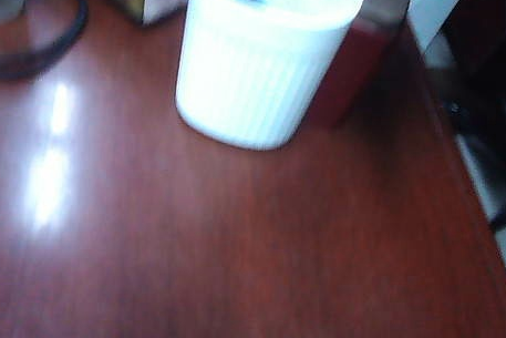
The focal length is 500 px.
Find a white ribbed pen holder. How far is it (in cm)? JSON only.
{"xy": [255, 58], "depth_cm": 26.5}
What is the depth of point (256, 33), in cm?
25.3
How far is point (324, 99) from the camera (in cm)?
32.6
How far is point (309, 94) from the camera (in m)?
0.296
